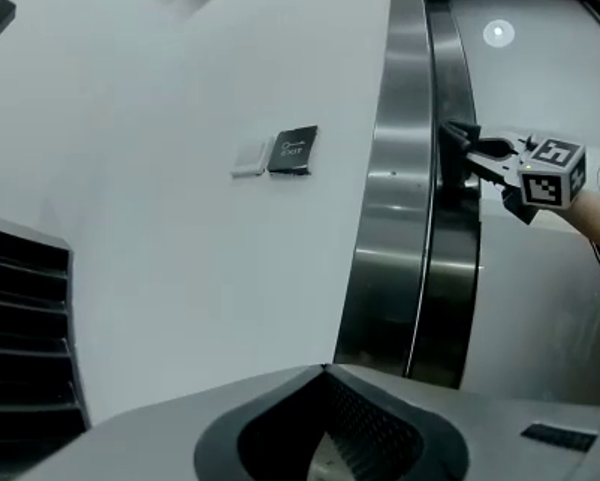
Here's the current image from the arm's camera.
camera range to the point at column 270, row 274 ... 36 cm
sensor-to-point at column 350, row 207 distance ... 32 cm
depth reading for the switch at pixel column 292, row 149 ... 40 cm
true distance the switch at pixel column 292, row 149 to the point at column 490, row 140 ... 34 cm
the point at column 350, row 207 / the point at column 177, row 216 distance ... 45 cm
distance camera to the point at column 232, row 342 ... 36 cm
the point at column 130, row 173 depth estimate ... 79 cm
